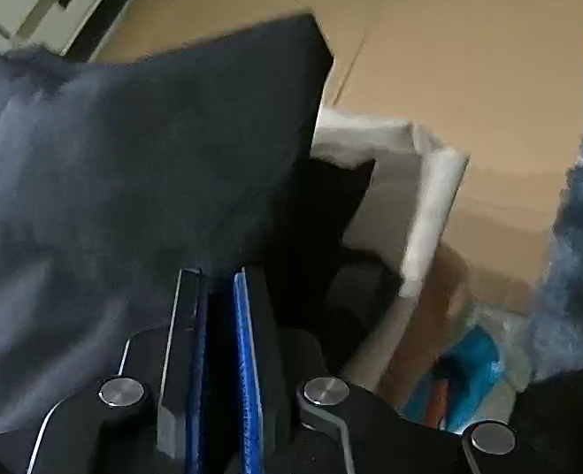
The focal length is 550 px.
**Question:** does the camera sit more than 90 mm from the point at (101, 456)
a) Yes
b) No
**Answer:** b)

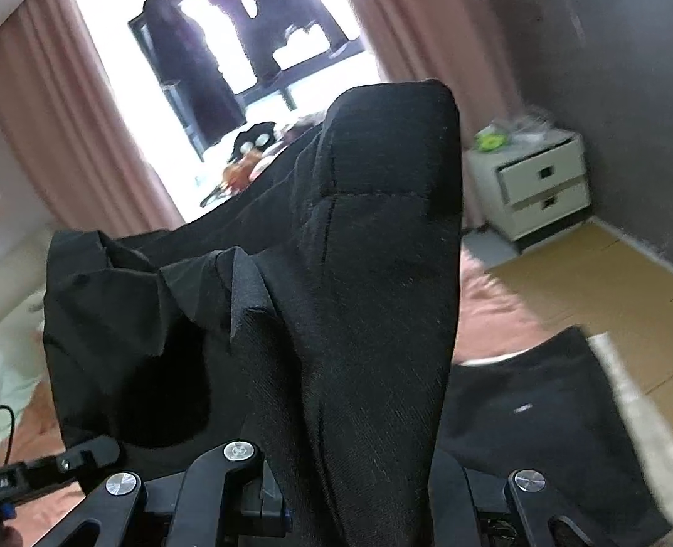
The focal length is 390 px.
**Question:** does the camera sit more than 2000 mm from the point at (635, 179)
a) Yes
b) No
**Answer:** b)

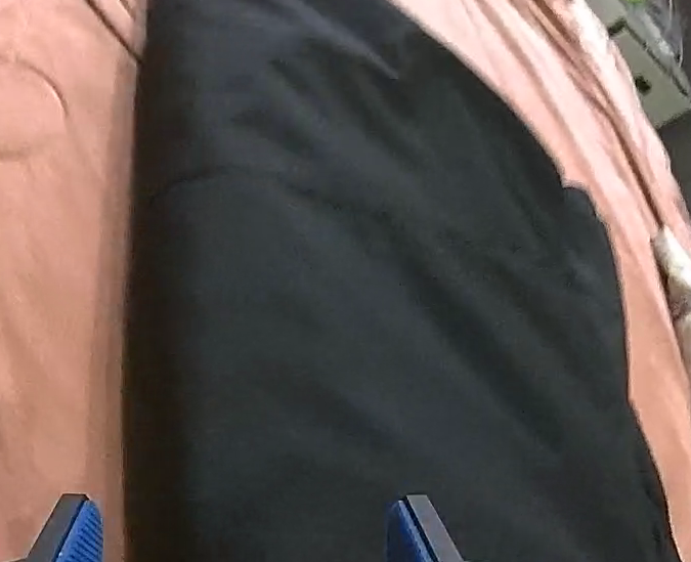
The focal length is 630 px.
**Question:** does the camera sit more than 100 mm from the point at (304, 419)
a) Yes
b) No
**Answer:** a)

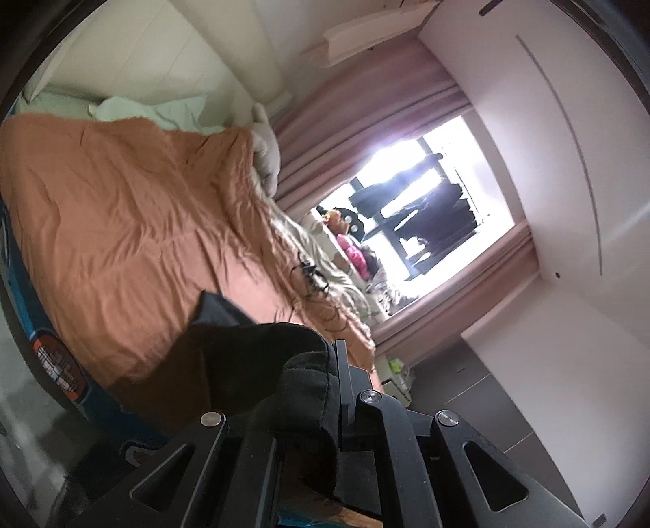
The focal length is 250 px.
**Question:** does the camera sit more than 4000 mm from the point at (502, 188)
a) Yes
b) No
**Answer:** b)

